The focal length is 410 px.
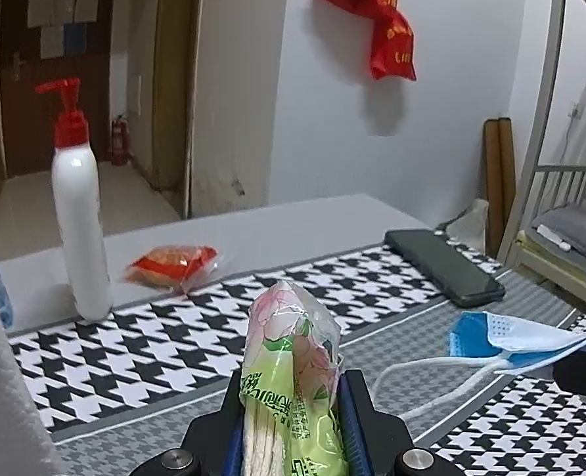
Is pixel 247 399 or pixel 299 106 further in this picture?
pixel 299 106

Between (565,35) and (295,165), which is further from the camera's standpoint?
(565,35)

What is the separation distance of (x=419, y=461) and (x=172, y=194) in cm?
281.9

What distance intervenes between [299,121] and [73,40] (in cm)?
279.0

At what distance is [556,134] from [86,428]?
2481mm

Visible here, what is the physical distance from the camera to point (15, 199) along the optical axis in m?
2.588

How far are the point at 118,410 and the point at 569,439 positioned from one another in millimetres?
334

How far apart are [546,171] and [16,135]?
3846 millimetres

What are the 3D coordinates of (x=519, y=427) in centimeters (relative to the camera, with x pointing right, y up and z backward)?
(17.1, -13.8, -24.4)

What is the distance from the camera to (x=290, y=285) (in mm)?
113

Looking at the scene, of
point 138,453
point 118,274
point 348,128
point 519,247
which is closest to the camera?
point 138,453

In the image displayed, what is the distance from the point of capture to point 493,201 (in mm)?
2171

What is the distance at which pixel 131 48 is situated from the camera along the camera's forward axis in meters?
3.049

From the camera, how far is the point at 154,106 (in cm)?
259.3

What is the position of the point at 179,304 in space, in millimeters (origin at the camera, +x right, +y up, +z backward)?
(-103, -59, -353)

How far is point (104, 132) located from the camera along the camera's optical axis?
3.420m

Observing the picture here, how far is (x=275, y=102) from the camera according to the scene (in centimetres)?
136.0

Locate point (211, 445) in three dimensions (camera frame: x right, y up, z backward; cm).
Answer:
(-1.8, -4.5, -7.9)

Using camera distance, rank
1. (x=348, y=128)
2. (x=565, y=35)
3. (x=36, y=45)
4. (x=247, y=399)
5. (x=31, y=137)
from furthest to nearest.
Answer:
(x=31, y=137) > (x=36, y=45) > (x=565, y=35) > (x=348, y=128) > (x=247, y=399)

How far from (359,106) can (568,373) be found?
152.9 centimetres

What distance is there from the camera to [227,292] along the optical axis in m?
0.379

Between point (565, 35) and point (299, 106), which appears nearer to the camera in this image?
point (299, 106)

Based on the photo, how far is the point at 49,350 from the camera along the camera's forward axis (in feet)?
0.909
